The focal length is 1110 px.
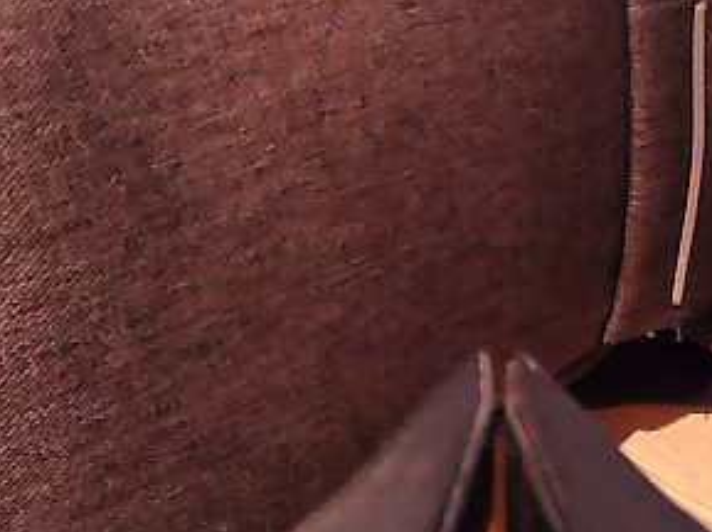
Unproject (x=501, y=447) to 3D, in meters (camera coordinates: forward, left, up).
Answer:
(0.116, -0.015, -0.019)

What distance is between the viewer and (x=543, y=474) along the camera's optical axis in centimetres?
10.0

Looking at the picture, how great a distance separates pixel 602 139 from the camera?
10.77 inches

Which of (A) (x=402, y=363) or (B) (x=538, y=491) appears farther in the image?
(A) (x=402, y=363)

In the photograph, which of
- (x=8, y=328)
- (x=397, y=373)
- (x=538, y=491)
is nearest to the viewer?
(x=538, y=491)

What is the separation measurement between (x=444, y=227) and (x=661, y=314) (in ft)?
0.317

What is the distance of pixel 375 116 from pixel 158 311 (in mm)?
61

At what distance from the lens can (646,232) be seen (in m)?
0.295

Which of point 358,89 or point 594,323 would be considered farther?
point 594,323

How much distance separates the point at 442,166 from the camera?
249mm

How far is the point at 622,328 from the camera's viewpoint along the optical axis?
31.4 cm

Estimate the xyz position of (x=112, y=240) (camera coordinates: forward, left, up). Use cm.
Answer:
(21.4, 4.5, 0.5)

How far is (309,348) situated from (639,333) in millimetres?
122

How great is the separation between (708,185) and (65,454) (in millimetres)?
181

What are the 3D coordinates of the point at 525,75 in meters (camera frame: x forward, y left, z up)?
(0.256, -0.040, 0.045)

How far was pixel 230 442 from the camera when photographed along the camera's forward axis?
0.781 feet

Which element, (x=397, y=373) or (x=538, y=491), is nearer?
(x=538, y=491)

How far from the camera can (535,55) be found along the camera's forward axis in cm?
25.6

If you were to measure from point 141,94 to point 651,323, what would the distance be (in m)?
0.172

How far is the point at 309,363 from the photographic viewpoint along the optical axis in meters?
0.243

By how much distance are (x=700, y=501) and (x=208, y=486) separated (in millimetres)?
204

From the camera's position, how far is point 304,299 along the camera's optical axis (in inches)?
9.35

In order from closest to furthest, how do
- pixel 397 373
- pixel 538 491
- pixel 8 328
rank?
pixel 538 491, pixel 8 328, pixel 397 373
